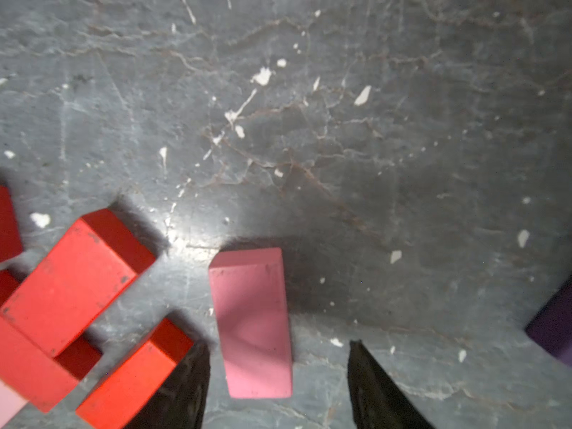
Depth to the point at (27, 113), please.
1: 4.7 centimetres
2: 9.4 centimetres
2
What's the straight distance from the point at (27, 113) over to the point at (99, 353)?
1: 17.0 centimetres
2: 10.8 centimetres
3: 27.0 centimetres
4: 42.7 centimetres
2
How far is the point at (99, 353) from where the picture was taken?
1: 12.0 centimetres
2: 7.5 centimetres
1
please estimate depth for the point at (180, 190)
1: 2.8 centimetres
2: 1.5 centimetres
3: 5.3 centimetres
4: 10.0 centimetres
4
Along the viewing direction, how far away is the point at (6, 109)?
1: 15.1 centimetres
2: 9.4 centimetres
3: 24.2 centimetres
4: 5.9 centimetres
2
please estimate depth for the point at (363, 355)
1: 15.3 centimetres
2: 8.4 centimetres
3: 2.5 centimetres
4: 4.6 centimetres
2
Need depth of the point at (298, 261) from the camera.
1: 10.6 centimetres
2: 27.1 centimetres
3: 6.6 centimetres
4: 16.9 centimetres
1
